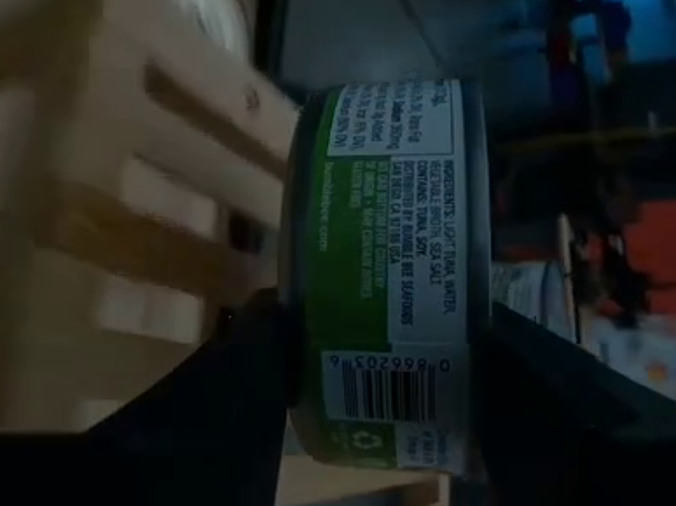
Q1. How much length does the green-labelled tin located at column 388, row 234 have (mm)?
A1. 68 mm

